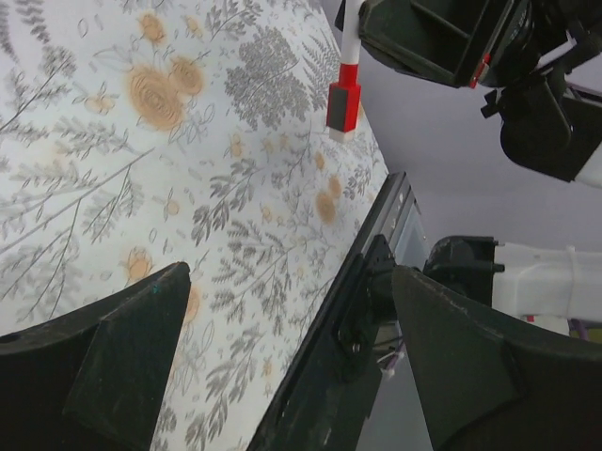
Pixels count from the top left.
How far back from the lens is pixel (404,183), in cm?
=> 66.3 centimeters.
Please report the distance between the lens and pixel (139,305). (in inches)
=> 4.0 inches.
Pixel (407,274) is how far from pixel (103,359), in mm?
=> 98 millimeters.
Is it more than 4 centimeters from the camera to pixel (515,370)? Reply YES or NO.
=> YES.
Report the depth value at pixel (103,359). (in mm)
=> 84 millimeters.
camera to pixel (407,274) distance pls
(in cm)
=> 13.2 centimeters.
